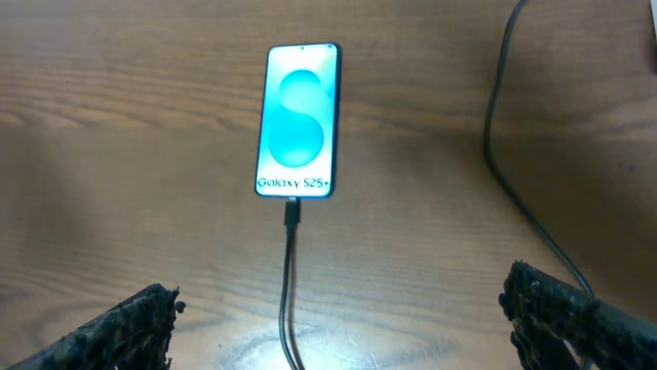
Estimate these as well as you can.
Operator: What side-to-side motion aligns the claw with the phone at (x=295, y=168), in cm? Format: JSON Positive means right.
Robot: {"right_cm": -3.0}
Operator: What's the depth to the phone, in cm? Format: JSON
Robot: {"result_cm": 31.7}
